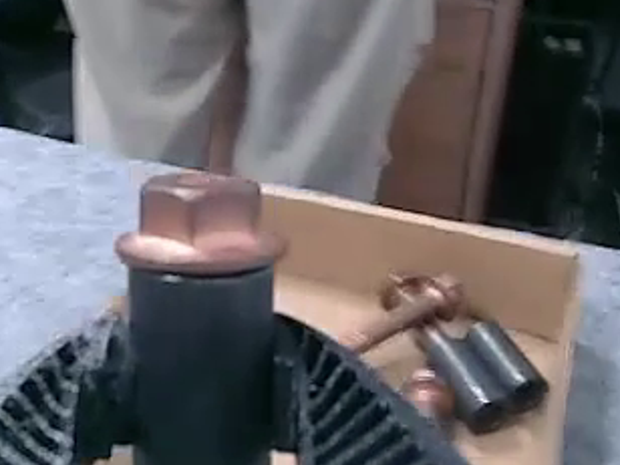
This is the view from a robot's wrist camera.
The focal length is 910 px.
Between the point at x=612, y=164 and the point at x=459, y=333, the greater distance from the camera belongs to the point at x=612, y=164.
In camera coordinates, the point at x=73, y=186 has a depth of 18.5 in.
The distance from the box at x=534, y=276 to the point at x=459, y=333 is 1.4 in.
The depth at the point at x=73, y=375 is 4.6 in.
The distance of the point at x=127, y=63 from the point at x=51, y=266 is about 12.0 in.
Of the point at x=111, y=272 and the point at x=127, y=63, the one with the larger depth is the point at x=127, y=63.
The segment joining the point at x=73, y=375 and the point at x=111, y=272 has a length of 11.6 in.
